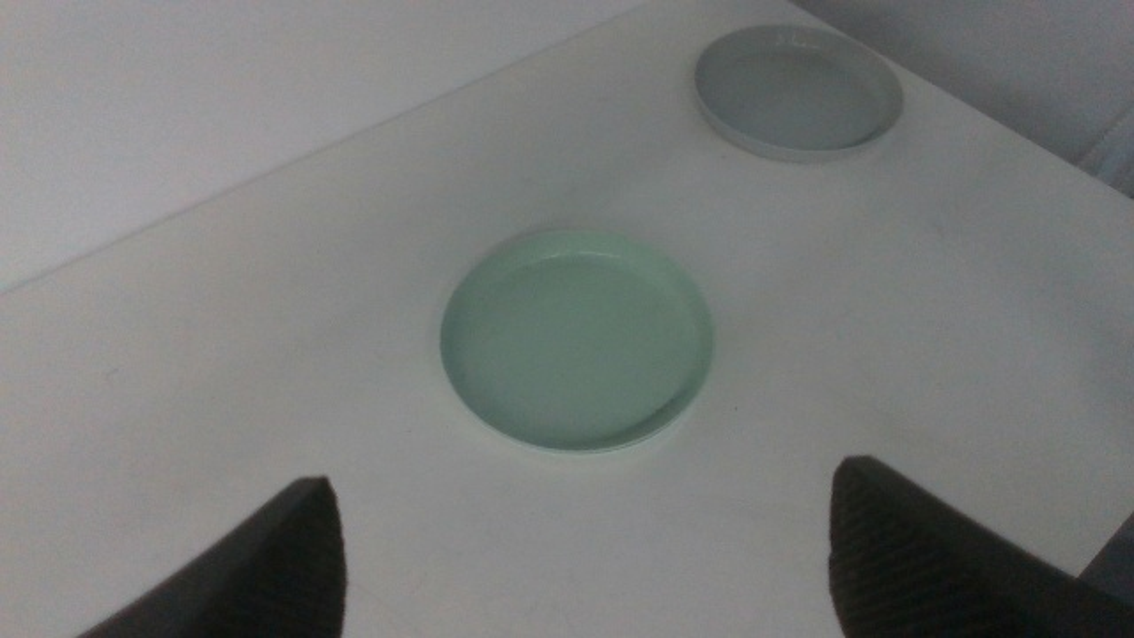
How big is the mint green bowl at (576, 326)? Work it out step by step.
Physical span ≈ 18.8 cm
Edges: (442, 341), (711, 341)
Apparent span = 711 - 442 = 269 px
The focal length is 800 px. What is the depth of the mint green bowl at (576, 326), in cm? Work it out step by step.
Distance from the camera = focal length × physical span / apparent span = 800 × 18.8 / 269 = 55.9 cm
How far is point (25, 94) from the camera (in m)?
0.508
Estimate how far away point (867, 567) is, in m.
0.106
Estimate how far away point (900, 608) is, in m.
0.097
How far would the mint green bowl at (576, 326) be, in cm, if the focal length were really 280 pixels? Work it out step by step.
Distance from the camera = focal length × physical span / apparent span = 280 × 18.8 / 269 = 19.6 cm
